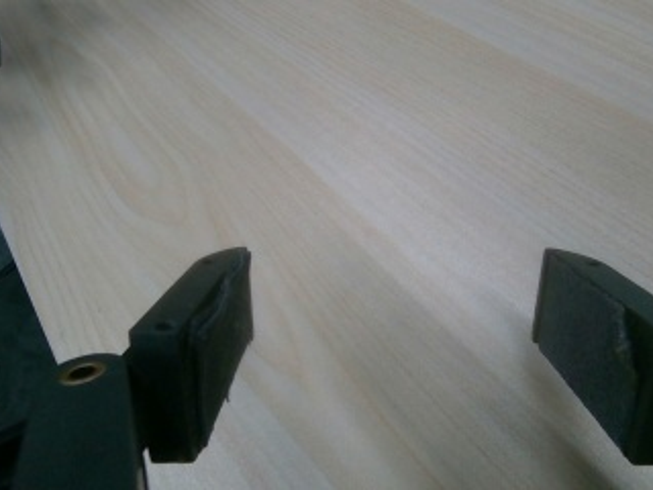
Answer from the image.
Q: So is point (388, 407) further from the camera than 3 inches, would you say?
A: yep
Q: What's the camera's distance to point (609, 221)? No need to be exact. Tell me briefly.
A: The depth at point (609, 221) is 5 inches.
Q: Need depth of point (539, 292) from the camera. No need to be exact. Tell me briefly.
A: Measured from the camera, point (539, 292) is 4 inches away.
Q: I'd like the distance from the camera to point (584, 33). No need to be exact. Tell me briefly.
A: The depth at point (584, 33) is 6 inches.
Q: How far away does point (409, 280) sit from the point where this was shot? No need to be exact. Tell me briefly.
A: Along the camera's viewing axis, point (409, 280) is 5 inches out.
